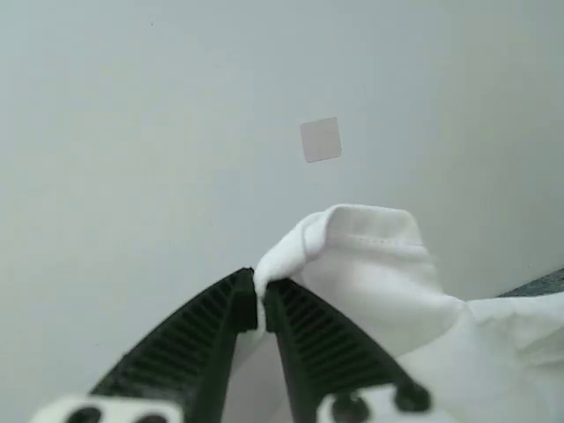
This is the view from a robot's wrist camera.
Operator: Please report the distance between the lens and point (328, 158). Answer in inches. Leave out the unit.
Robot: 20.9
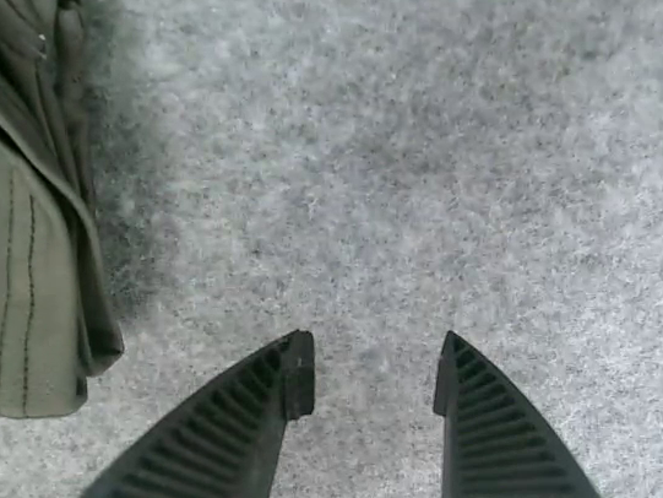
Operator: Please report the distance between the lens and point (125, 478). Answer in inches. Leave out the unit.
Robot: 3.3
